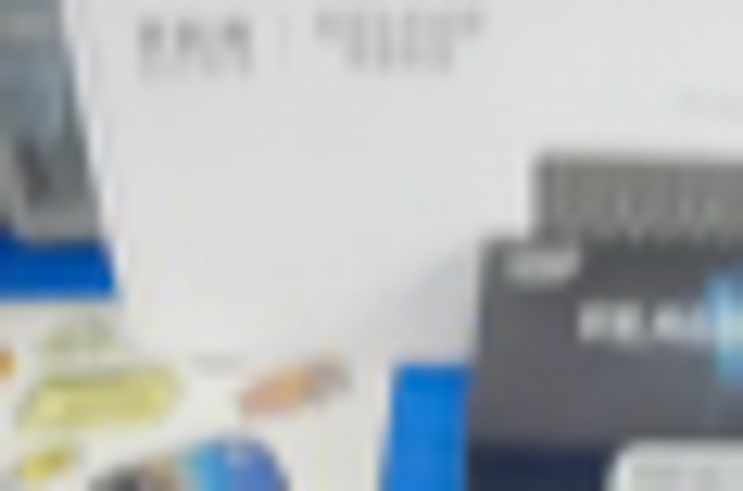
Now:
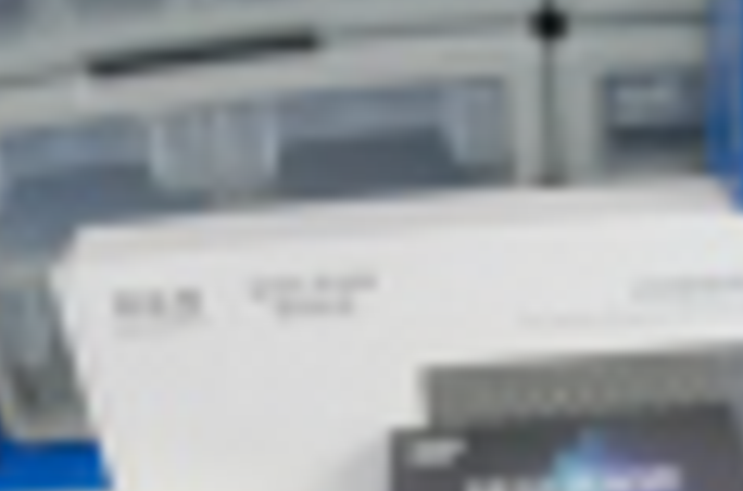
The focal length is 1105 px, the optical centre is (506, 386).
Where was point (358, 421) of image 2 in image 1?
[445, 222]
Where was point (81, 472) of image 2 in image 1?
[91, 278]
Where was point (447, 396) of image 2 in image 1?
[565, 195]
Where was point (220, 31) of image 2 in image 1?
out of view
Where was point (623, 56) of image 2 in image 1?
out of view
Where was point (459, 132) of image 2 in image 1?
out of view
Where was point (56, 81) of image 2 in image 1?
out of view
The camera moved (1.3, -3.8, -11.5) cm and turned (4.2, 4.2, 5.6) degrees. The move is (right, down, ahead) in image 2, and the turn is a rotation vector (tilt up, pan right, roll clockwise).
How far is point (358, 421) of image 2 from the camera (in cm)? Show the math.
Same point in image 1: (445, 222)
Lens distortion: small
With the camera's turn undone = (445, 222) rotated by (-4.2, -4.2, -5.6) degrees = (352, 314)
Parallax in y = 314 − 421 = -107 px
Pixels from centre = 314 − 386 = -72 px
Depth = (focal length × move down − pixels from centre × move ahead) ÷ parallax = (1105 × (-3.8) − (-72) × (-11.5)) ÷ (-107) = (-4199 − 828) ÷ (-107) = -5027 ÷ (-107) = 47.0 cm
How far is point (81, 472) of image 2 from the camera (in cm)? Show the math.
Same point in image 1: (91, 278)
Lens distortion: too large to triangulate
Depth ≈ 53.7 cm
